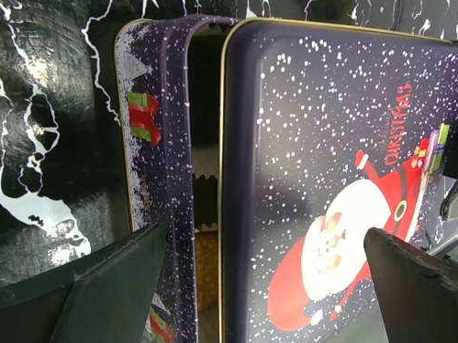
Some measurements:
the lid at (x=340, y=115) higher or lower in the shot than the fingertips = higher
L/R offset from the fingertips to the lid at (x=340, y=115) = 0.03 meters right
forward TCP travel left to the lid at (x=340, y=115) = 0.04 meters
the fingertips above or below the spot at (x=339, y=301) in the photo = above
